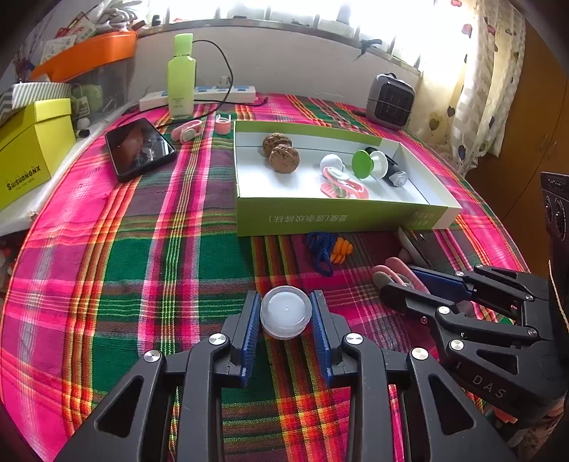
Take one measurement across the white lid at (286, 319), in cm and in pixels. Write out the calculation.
Real size ~ 2.9 cm
Endpoints: (286, 285), (286, 339)
Apparent size = 339 - 285 = 54 px
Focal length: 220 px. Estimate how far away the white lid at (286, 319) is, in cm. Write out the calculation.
Distance = focal length * real size / apparent size = 220 * 2.9 / 54 = 11.8 cm
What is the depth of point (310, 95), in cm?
56.5
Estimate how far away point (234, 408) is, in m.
0.087
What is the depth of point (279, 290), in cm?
11.5
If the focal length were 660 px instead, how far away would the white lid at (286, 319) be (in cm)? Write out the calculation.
Distance = focal length * real size / apparent size = 660 * 2.9 / 54 = 35.4 cm
